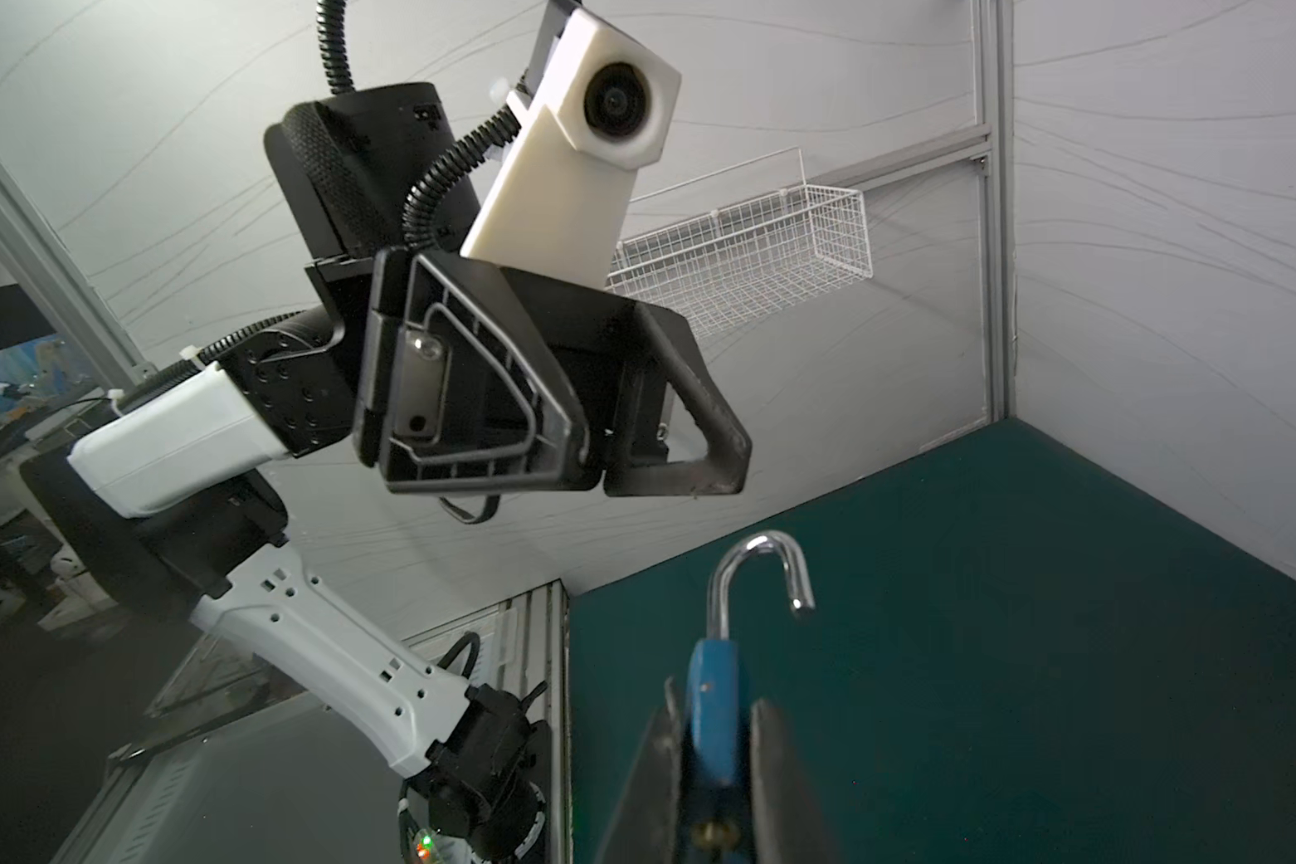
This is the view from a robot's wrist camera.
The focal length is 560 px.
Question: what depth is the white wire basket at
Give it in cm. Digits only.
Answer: 70.7

